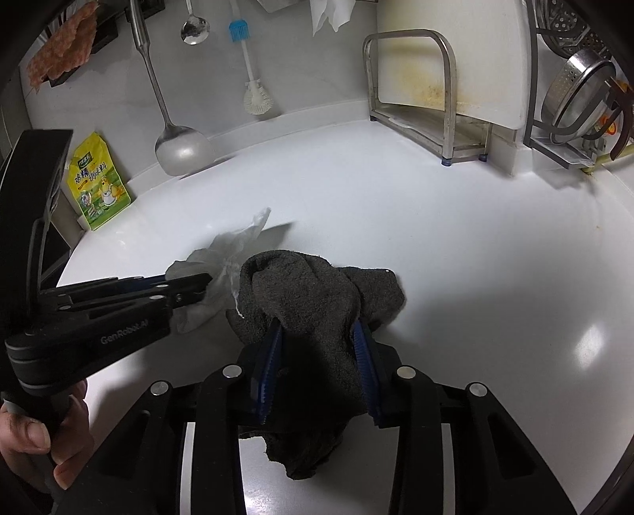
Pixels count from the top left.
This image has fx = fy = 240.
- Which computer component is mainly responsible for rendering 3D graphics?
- The graphics processor (GPU)
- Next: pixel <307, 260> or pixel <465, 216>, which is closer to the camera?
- Pixel <307, 260> is closer to the camera.
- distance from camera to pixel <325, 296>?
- About 4.9 in from the camera.
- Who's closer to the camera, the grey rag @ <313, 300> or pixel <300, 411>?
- That's pixel <300, 411>.
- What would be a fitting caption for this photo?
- Gripper handling a cloth on a kitchen counter
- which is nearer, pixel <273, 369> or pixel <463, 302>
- Pixel <273, 369> sits closer.
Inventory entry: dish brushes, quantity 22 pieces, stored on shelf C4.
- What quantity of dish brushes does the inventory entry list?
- The entry lists 22 pieces.
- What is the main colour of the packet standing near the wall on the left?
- The packet is mainly yellow.
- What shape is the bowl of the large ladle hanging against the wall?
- The ladle's bowl is rounded.
